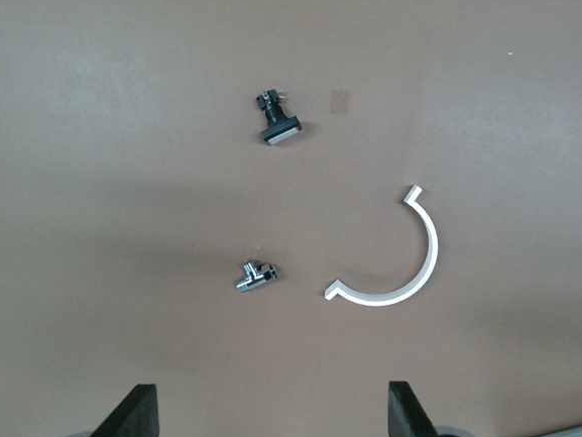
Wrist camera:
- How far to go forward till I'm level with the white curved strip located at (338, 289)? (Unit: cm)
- 37.6 centimetres
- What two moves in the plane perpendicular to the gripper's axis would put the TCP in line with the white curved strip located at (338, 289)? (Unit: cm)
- Right: 6.3 centimetres, then down: 3.4 centimetres
